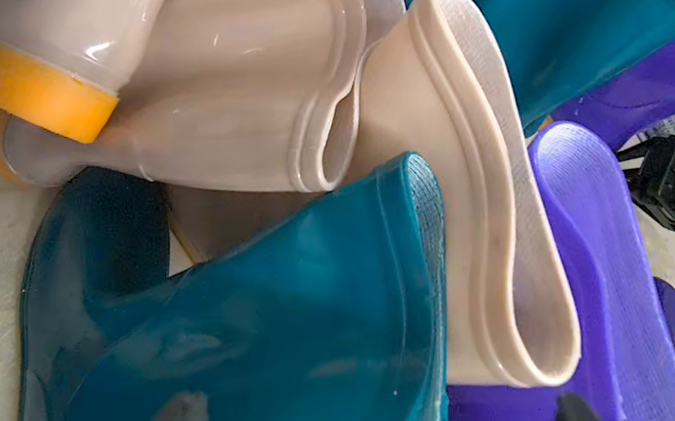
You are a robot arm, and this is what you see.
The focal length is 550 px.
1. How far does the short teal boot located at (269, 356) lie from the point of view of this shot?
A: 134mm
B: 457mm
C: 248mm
C: 248mm
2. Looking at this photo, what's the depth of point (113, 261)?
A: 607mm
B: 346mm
B: 346mm
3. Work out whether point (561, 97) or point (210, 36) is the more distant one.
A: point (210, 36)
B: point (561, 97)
B: point (561, 97)
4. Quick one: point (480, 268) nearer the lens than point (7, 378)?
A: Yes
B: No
A: Yes
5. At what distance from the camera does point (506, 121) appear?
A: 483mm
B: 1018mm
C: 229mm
C: 229mm
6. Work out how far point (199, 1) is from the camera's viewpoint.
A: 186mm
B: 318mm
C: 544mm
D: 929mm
B: 318mm
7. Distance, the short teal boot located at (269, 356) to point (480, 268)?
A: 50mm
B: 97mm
B: 97mm
